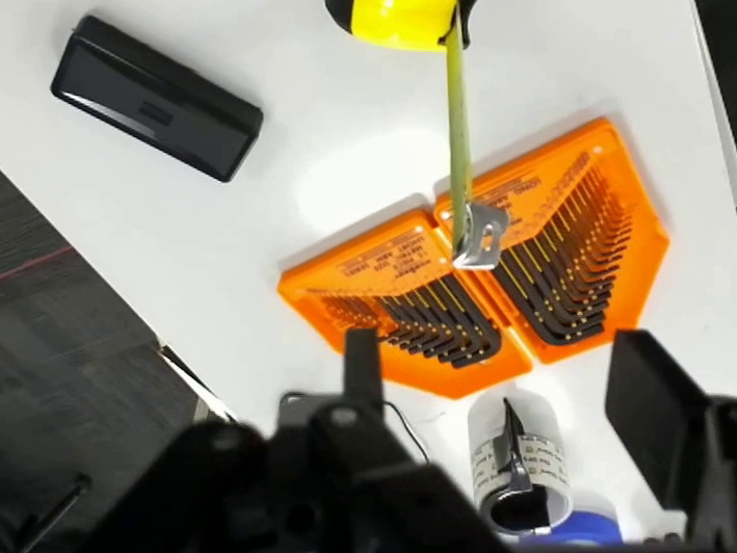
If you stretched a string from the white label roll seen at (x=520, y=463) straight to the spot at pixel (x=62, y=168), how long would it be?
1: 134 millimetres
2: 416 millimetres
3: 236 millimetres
2: 416 millimetres
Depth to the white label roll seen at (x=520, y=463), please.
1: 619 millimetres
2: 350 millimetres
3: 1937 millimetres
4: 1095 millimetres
1: 619 millimetres
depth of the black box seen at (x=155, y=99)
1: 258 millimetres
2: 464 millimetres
2: 464 millimetres
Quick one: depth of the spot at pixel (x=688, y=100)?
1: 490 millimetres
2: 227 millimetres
1: 490 millimetres
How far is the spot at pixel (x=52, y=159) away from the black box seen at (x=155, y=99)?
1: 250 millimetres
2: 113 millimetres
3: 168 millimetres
2: 113 millimetres
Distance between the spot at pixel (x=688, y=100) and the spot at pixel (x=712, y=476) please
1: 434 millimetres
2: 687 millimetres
1: 434 millimetres
